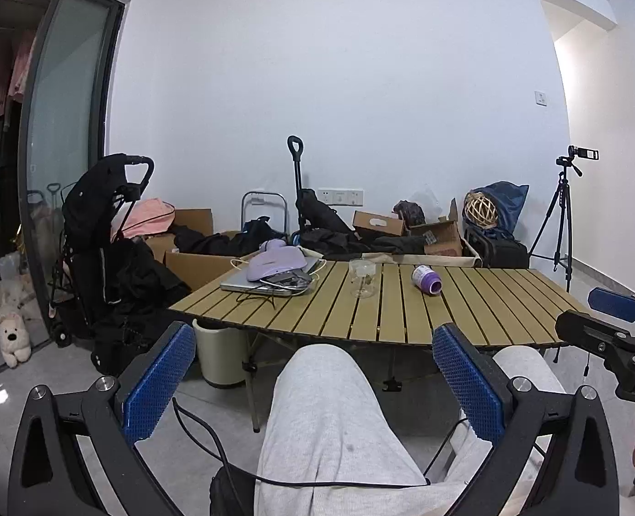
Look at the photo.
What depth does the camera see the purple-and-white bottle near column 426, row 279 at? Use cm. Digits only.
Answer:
71.5
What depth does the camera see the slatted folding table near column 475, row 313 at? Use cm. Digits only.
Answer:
59.5
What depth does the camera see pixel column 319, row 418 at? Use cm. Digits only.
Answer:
27.2
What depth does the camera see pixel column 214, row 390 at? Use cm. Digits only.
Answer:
97.6
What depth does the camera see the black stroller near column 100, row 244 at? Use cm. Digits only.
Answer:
87.3
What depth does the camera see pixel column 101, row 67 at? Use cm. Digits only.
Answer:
109.0
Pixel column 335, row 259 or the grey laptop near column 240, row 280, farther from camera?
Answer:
pixel column 335, row 259
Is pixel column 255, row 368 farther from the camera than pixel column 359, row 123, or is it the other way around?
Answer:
pixel column 359, row 123
